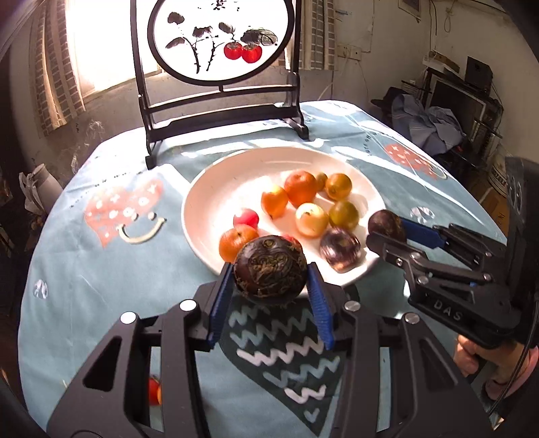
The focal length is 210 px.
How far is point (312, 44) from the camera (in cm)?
69.2
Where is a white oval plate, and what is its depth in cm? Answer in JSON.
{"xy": [231, 184], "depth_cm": 30.5}
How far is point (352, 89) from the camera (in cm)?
102.9
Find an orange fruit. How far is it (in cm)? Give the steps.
Position in the image: (300, 184)
Edge pixels: (287, 193), (316, 181)
Span in pixels = √((316 - 287)² + (193 - 181)²) = 31 px
True span ≈ 4.1 cm
Distance = focal length × true span / span in pixels = 210 × 4.1 / 31 = 27.8 cm
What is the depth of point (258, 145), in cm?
39.4
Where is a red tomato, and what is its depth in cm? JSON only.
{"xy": [232, 49], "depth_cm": 31.8}
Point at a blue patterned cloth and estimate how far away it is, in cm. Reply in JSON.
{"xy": [270, 379], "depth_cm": 13.6}
